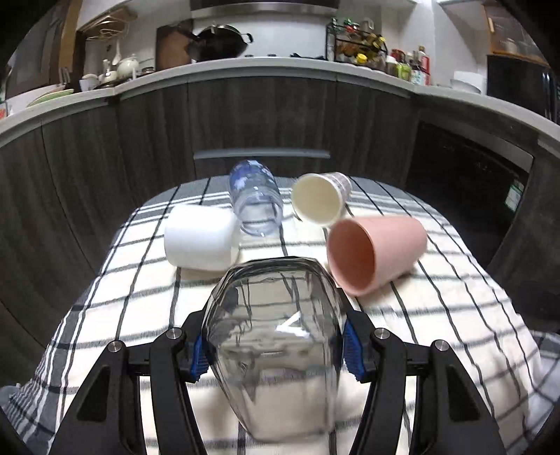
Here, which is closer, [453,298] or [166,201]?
[453,298]

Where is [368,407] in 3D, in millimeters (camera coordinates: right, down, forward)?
(27, 51, 44)

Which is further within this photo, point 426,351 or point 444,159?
point 444,159

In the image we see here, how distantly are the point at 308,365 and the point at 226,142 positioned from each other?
35.17 inches

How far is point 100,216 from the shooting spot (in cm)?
67.9

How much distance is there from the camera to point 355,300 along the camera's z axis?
19.6cm

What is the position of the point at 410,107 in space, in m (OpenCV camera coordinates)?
(0.598, -0.577, 0.697)

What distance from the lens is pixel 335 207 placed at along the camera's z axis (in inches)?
10.53

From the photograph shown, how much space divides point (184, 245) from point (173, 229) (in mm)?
18

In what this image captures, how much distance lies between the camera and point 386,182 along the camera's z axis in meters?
0.929

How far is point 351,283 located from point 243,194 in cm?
15.8

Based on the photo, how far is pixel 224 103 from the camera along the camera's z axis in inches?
28.03

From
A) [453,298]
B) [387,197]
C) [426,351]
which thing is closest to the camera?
[426,351]

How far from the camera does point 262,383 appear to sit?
0.229ft

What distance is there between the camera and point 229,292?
0.311 feet

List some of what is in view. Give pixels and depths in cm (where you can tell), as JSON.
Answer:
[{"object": "checked tablecloth", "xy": [438, 315], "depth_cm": 17.0}, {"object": "clear glass cup", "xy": [277, 336]}, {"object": "checked paper cup", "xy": [321, 197], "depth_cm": 27.5}, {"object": "pink cup", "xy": [378, 252], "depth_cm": 15.9}, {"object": "clear blue-tinted cup", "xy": [256, 199]}, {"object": "white cup", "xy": [201, 238], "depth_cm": 18.4}]

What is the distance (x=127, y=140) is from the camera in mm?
747

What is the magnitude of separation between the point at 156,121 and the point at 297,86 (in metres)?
0.606
